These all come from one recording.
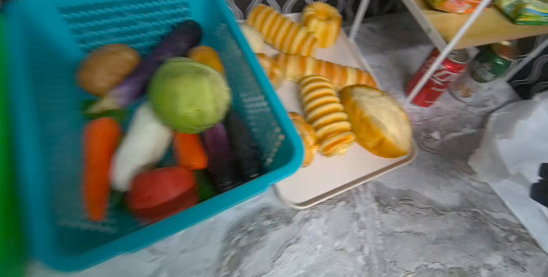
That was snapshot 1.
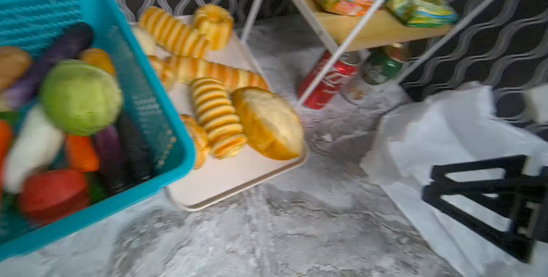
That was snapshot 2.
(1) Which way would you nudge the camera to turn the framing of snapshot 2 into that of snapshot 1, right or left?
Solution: Left
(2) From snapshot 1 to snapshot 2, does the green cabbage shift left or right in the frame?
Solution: Left
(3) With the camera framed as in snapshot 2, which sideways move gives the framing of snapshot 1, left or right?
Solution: Left
